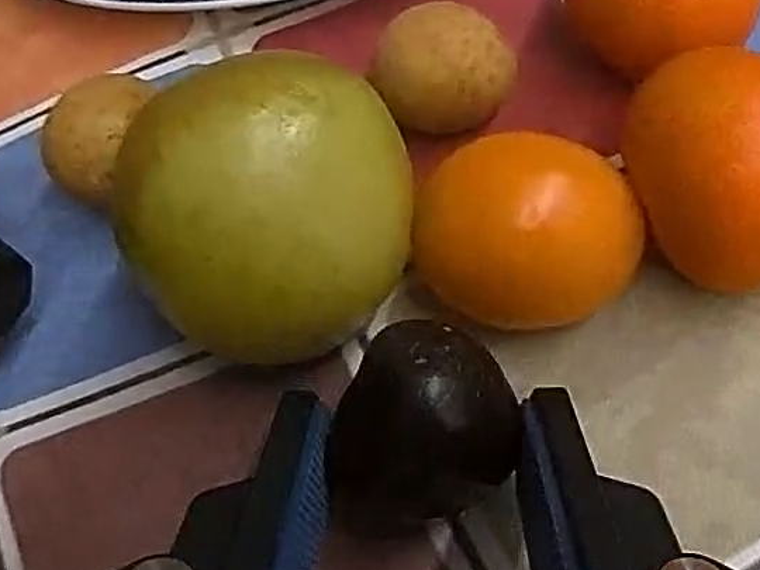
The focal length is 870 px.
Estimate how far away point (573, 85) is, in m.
0.179
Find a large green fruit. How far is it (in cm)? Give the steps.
Pixel: (265, 176)
Opposite edges: (191, 73), (344, 338)
Size in the image = √((344 − 191)² + (338 − 73)²) = 306 px
Physical size ≈ 4.6 cm
Distance from the camera = focal length × physical size / size in the image = 870 × 4.6 / 306 = 13.1 cm
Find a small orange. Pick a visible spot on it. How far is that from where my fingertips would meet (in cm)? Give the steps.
Where the fingertips would meet: at (430, 423), depth ≈ 12.9 cm
Small orange: at (522, 227), depth ≈ 13.1 cm
Ahead = object depth − fingertip depth = 13.1 − 12.9 = 0.2 cm
Right of the fingertips ≈ 1.4 cm
Down from the fingertips ≈ -3.0 cm
Straight-line distance = √(ahead² + right² + down²) = √(0.2² + 1.4² + (-3.0)²) = 3.3 cm
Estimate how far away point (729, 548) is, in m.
0.122
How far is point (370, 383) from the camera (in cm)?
11.8
